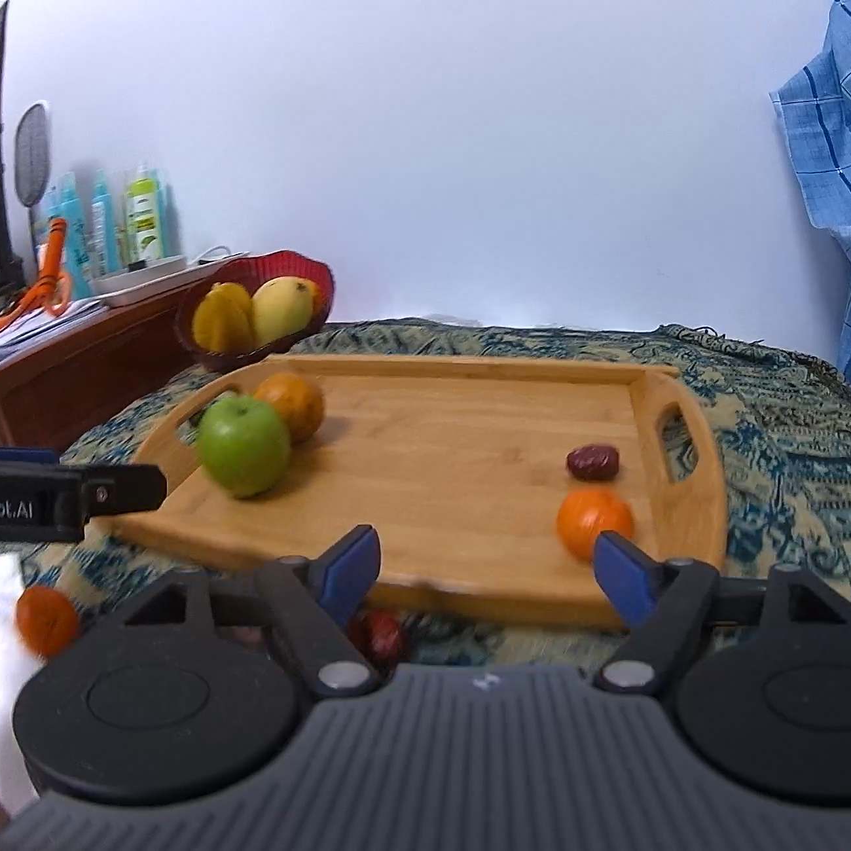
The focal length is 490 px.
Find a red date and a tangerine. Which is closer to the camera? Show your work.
Red date: at (593, 462), depth ≈ 27.7 cm
Tangerine: at (593, 518), depth ≈ 21.4 cm
Comparison: 21.4 < 27.7
Closer to the camera: tangerine
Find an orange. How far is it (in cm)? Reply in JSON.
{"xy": [293, 403], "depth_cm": 30.6}
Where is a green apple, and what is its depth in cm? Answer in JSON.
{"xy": [244, 446], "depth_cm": 25.3}
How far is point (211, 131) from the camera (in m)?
0.680
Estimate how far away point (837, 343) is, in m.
0.655
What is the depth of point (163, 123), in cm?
67.9
